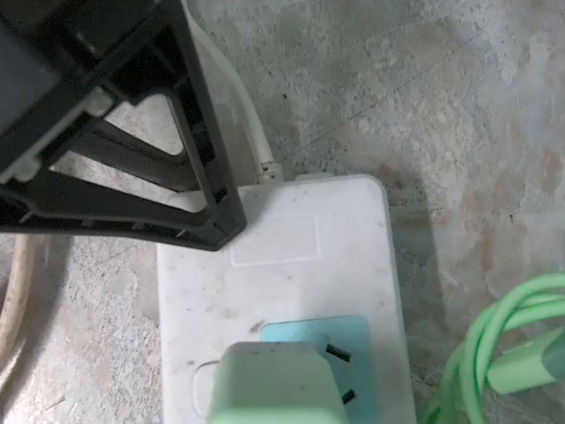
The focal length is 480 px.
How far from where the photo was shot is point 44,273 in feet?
0.616

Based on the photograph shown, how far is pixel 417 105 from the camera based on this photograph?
19.9cm

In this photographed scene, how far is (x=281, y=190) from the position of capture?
0.530 ft

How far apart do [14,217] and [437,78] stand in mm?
163

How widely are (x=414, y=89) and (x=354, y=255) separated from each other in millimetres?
81

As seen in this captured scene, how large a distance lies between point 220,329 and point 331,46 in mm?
120

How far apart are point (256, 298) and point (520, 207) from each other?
0.110 m

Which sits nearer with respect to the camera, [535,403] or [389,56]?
[535,403]

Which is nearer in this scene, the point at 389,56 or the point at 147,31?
the point at 147,31

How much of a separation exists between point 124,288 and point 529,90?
17.7 cm

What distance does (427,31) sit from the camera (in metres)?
0.206

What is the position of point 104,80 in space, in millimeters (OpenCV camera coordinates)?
(-34, -23, 92)

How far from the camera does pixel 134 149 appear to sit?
0.158m

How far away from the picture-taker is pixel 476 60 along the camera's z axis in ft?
0.665

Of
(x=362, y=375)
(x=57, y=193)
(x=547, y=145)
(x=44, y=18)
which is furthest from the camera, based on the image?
(x=547, y=145)

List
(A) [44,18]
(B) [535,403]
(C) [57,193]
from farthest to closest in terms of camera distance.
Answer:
(B) [535,403] → (C) [57,193] → (A) [44,18]

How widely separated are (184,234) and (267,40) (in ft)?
0.323

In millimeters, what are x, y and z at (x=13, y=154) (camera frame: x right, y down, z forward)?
(-50, -10, 90)

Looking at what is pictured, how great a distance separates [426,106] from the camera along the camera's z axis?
0.652 feet

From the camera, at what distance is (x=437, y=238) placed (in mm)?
187

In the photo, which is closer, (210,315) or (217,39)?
(210,315)

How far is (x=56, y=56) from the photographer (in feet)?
0.257

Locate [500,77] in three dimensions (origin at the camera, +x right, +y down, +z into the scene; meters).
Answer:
(0.089, -0.051, 0.201)
